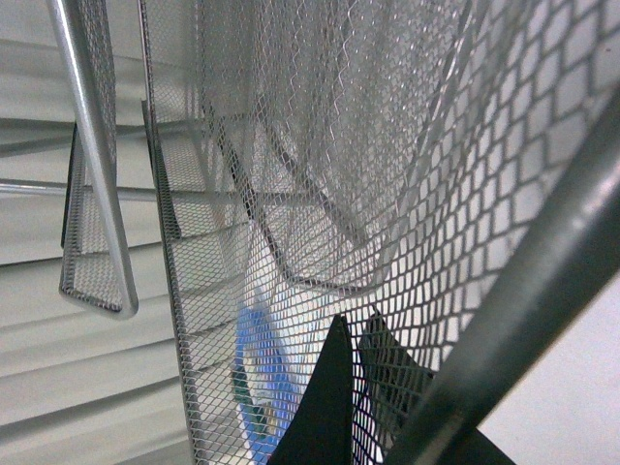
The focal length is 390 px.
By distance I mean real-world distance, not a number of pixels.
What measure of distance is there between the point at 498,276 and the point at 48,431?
1035 mm

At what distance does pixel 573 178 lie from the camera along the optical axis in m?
0.085

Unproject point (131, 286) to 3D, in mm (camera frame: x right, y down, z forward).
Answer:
(-87, 24, 187)

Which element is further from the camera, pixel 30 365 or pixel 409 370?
pixel 30 365

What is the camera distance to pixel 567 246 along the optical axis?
8.0 centimetres

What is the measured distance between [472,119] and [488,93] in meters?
0.012

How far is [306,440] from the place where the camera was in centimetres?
6.1

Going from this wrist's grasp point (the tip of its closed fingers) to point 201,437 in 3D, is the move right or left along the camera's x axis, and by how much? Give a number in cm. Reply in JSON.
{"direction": "left", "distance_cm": 4.8}

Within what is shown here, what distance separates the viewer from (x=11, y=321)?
601 mm

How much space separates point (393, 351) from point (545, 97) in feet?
0.365

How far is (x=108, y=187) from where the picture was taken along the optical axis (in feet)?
0.506

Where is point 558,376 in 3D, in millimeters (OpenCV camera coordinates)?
(96, 54, 147)

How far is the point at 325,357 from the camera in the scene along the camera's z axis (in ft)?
0.260

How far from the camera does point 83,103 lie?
13.2 centimetres

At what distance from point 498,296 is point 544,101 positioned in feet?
0.292

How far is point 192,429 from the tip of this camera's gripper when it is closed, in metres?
0.086

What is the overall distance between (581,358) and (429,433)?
0.364 feet

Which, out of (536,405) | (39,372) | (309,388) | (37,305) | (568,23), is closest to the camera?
(309,388)

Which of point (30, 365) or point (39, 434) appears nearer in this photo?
point (30, 365)

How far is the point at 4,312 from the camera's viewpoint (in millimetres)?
584

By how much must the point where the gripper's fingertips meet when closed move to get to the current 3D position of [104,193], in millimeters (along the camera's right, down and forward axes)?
(-91, -40, 54)

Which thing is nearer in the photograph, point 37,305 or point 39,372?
point 37,305

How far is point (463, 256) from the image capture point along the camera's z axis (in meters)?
0.106

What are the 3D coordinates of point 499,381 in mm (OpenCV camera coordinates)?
(40, 31, 81)

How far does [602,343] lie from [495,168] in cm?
7.1

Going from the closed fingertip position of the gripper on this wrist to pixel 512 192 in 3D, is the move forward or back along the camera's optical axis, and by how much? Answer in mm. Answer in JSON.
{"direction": "forward", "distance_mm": 31}

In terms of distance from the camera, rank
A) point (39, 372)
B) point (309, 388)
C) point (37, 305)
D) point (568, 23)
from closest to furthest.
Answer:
1. point (309, 388)
2. point (568, 23)
3. point (37, 305)
4. point (39, 372)
